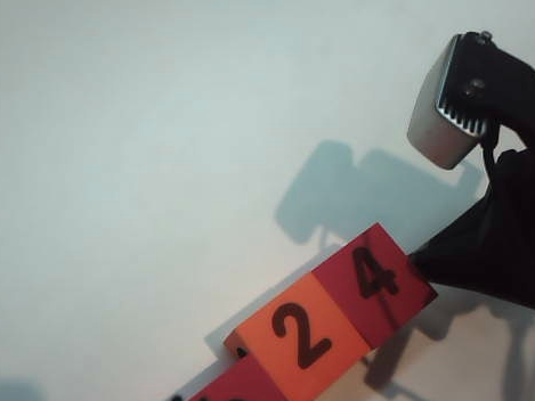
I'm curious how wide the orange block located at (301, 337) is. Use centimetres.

About 4.9cm.

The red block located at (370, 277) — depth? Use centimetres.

About 27.6cm.

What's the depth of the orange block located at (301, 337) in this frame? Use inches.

About 10.2in.

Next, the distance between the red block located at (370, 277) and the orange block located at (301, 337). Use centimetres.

About 5.1cm.

